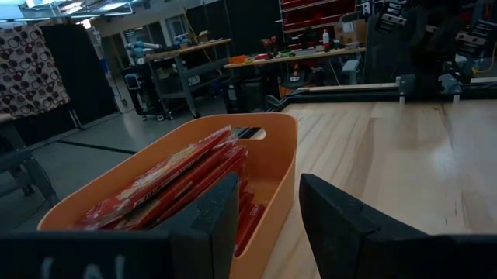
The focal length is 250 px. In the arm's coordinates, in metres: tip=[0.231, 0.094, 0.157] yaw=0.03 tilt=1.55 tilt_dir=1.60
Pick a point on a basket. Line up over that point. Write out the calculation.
Basket: pixel (271, 155)
Where the gripper would land: below the image
Gap right in the image ≈ 0.004 m
Gap up in the image ≈ 0.268 m
Image right, in the arm's axes = (cos(yaw), sin(yaw)) = (cos(0.03), sin(0.03)) = (1.000, 0.030)
Image up, in the arm's axes = (-sin(yaw), cos(yaw)) = (-0.030, 1.000)
Move = gap right × image right + gap up × image up = 0.004 × (1.000, 0.030) + 0.268 × (-0.030, 1.000) = (-0.004, 0.268) m
New position = tip + move = (0.231, 0.094) + (-0.004, 0.268) = (0.227, 0.362) m
Distance to move = √((-0.004)² + 0.268²) = 0.268 m
Lined up before moving (within 0.02 m)? 0.268 ≥ 0.02, so no
